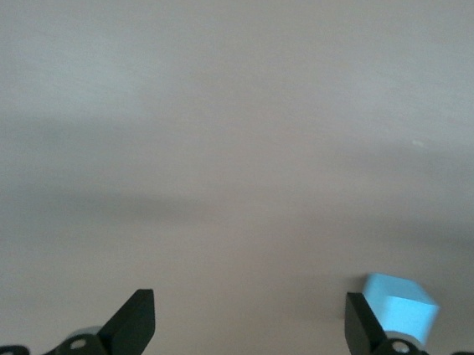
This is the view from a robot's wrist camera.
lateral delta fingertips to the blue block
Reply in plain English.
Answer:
About 6.2 in to the right, I think.
